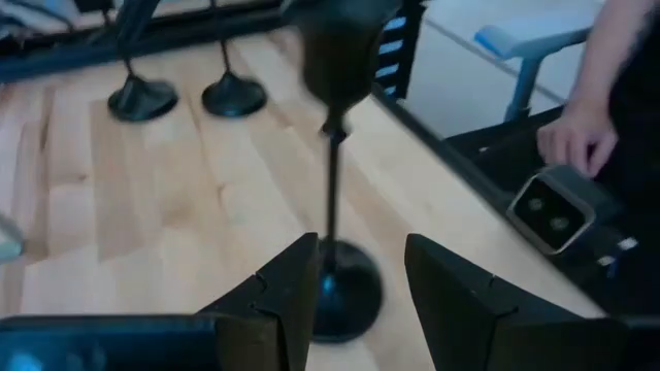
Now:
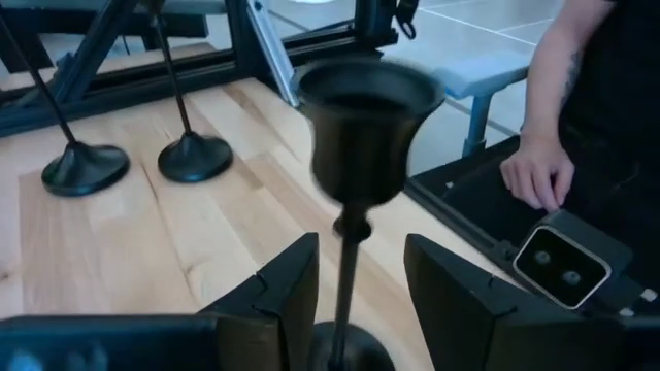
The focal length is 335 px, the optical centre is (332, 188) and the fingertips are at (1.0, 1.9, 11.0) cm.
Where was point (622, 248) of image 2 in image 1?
[608, 197]
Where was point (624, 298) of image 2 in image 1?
[605, 244]
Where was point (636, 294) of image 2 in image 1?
[617, 241]
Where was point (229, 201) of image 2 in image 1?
[260, 135]
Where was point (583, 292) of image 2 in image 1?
[566, 236]
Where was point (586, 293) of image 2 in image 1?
[569, 237]
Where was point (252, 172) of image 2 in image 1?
[283, 113]
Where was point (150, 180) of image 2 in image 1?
[194, 113]
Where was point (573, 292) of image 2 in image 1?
[558, 235]
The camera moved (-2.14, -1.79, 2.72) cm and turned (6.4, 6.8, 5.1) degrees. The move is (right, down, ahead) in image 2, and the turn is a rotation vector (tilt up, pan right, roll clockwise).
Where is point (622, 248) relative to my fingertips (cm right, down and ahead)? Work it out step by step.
Same point in image 1: (608, 197)
Lens distortion: small
With the camera's turn undone = (608, 197) rotated by (-6.4, -6.8, -5.1) degrees = (549, 211)
Disparity in x = 549 - 622 = -73 px
Pixels from centre = 549 - 332 = 217 px
Depth = (focal length * move right - pixels from centre * move ahead) / disparity = (335 * (-2.14) - 217 * 2.72) / (-73) = (-716.9 - 590.24) / (-73) = -1307.14 / (-73) = 17.9 cm
Right of the camera ~ 15.7 cm
Down from the camera ~ 3.3 cm
From the fingertips = (right, down, depth) - fingertips = (15.7, 3.3, 17.9) - (1.0, 1.9, 11.0) = (14.7, 1.4, 6.9) cm
Between the fingers? no
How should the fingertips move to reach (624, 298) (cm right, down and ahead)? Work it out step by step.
Same point in image 1: (605, 244)
Lens distortion: small
With the camera's turn undone = (605, 244) rotated by (-6.4, -6.8, -5.1) degrees = (554, 255)
Disparity in x = 554 - 624 = -70 px
Pixels from centre = 554 - 332 = 222 px
Depth = (focal length * move right - pixels from centre * move ahead) / disparity = (335 * (-2.14) - 222 * 2.72) / (-70) = (-716.9 - 603.84) / (-70) = -1320.74 / (-70) = 18.9 cm
Right of the camera ~ 16.7 cm
Down from the camera ~ 6.3 cm
From the fingertips = (right, down, depth) - fingertips = (16.7, 6.3, 18.9) - (1.0, 1.9, 11.0) = (15.7, 4.4, 7.9) cm
Between the fingers? no
